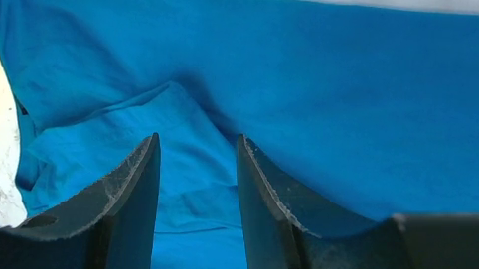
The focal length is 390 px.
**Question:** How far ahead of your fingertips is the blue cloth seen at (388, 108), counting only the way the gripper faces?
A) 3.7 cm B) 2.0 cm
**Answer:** A) 3.7 cm

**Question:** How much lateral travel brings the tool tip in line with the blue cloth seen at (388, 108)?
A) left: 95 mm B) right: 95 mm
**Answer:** B) right: 95 mm

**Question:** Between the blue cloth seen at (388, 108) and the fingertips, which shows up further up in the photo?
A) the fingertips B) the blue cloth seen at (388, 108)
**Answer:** B) the blue cloth seen at (388, 108)

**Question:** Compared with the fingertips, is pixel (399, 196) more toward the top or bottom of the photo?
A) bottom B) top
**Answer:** A) bottom

